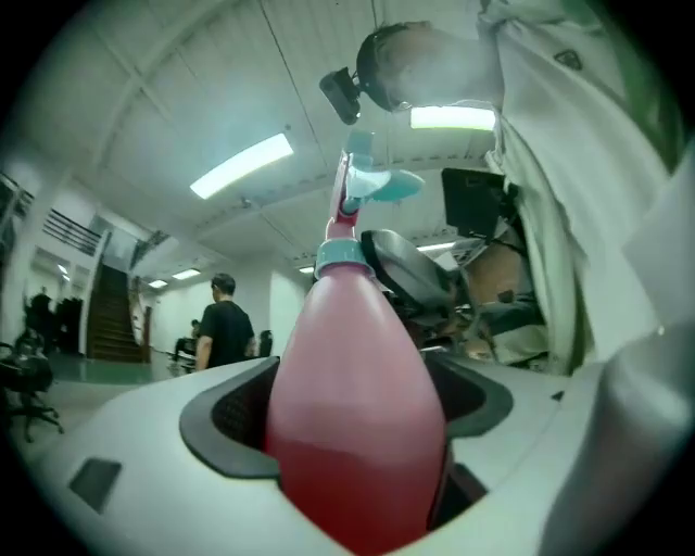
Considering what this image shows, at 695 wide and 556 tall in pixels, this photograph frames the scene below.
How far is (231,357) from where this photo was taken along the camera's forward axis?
0.888 metres

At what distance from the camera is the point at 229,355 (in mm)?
884

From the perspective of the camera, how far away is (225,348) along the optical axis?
2.876 feet

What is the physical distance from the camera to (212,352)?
0.819 meters

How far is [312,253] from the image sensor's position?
10.024 feet

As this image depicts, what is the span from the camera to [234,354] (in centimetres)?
90.8

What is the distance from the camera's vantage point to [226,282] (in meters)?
1.108

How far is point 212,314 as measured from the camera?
0.879 m
